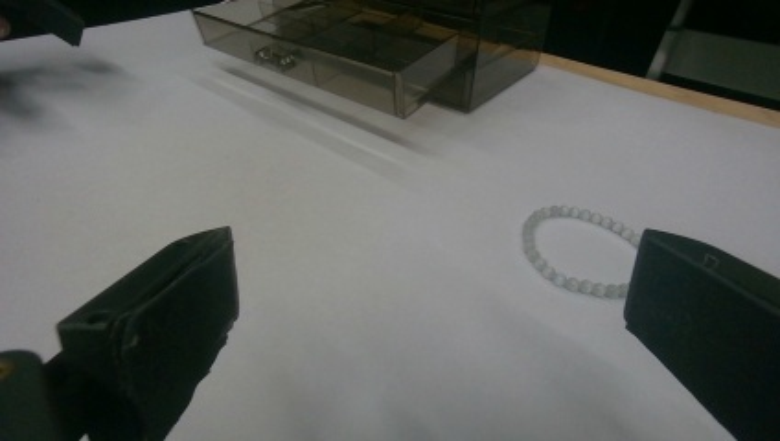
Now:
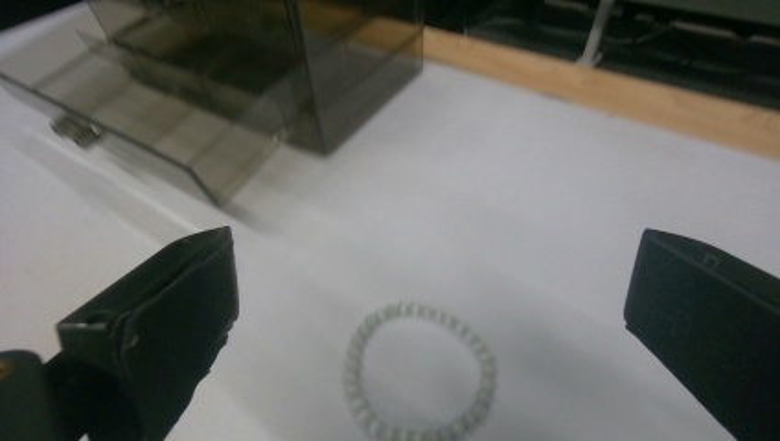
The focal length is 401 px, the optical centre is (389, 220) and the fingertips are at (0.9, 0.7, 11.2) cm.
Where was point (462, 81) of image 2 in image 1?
[574, 79]
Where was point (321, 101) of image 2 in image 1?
[479, 59]
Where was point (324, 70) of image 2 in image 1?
[488, 34]
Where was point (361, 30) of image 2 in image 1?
[513, 12]
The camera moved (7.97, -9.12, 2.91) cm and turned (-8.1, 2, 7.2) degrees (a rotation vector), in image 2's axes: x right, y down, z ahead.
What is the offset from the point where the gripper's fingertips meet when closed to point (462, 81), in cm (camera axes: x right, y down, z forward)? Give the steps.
Same point in image 1: (574, 79)
Lens distortion: small
Without the rotation = (574, 79) rotated by (8.1, -2, -7.2) degrees = (545, -9)
Parallax in y = -9 - 81 = -90 px
Pixels from centre = -9 - 220 = -229 px
Depth = (focal length * move down - pixels from centre * move ahead) / parallax = (401 * (-9.12) - (-229) * 2.91) / (-90) = (-3657.12 - (-666.39)) / (-90) = -2990.73 / (-90) = 33.2 cm
Right of the camera = (x - centre x) * depth / focal length = (462 - 389) * 33.2 / 401 = 6.0 cm
Down from the camera = (y - centre y) * depth / focal length = (81 - 220) * 33.2 / 401 = -11.5 cm
Offset = (right, down, depth) - fingertips = (6.0, -11.5, 33.2) - (0.9, 0.7, 11.2) = (5.1, -12.2, 22.0) cm
Between the fingers? no
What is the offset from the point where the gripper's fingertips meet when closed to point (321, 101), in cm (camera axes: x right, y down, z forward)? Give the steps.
Same point in image 1: (479, 59)
Lens distortion: small
Without the rotation = (479, 59) rotated by (8.1, -2, -7.2) degrees = (445, -20)
Parallax in x = 445 - 321 = 124 px
Pixels from centre = 445 - 389 = 56 px
Depth = (focal length * move right - pixels from centre * move ahead) / parallax = (401 * 7.97 - 56 * 2.91) / 124 = (3195.97 - 162.96) / 124 = 3033.01 / 124 = 24.5 cm
Right of the camera = (x - centre x) * depth / focal length = (321 - 389) * 24.5 / 401 = -4.2 cm
Down from the camera = (y - centre y) * depth / focal length = (101 - 220) * 24.5 / 401 = -7.3 cm
Offset = (right, down, depth) - fingertips = (-4.2, -7.3, 24.5) - (0.9, 0.7, 11.2) = (-5.1, -8.0, 13.3) cm
Between the fingers? no
